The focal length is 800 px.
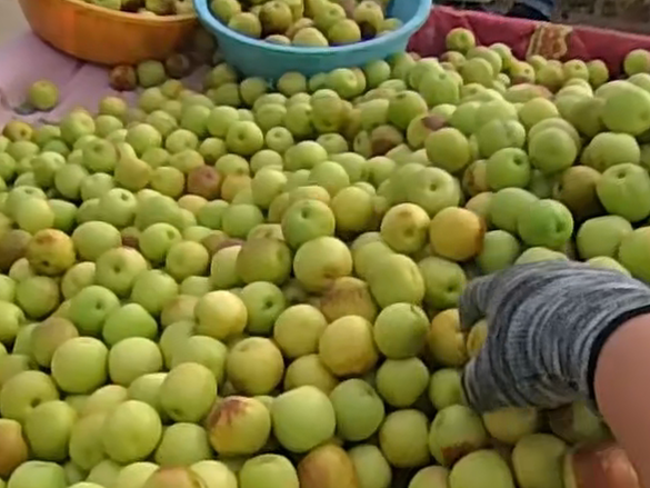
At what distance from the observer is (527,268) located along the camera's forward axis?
39.6 centimetres

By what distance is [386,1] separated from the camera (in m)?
1.004

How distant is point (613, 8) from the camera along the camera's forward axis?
2682 millimetres

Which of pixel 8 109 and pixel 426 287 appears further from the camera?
pixel 8 109

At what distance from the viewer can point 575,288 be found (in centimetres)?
34.9

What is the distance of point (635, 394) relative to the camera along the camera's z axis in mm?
296

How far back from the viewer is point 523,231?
0.512m

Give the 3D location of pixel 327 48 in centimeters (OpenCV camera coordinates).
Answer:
(0.2, -21.4, 87.0)

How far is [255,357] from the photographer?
47.0 centimetres

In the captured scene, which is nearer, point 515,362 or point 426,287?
point 515,362

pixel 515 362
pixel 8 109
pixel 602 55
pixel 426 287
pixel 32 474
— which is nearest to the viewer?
pixel 515 362

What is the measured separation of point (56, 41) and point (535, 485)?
0.756 metres

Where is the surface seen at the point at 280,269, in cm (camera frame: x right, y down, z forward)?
(-3.0, 1.7, 53.5)

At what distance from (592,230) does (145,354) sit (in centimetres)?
29.4

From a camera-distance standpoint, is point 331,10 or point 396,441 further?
point 331,10

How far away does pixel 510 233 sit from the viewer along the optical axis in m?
0.523

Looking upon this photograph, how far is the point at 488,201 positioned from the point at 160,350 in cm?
24.2

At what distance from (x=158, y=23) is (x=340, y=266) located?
547mm

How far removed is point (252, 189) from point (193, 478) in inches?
12.49

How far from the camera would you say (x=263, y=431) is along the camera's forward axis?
1.400 ft

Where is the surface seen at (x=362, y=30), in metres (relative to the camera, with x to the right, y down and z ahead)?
(0.043, -0.243, 0.906)

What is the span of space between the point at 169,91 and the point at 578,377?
0.705 m

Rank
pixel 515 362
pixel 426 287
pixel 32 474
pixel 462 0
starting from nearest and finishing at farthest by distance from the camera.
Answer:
pixel 515 362
pixel 32 474
pixel 426 287
pixel 462 0
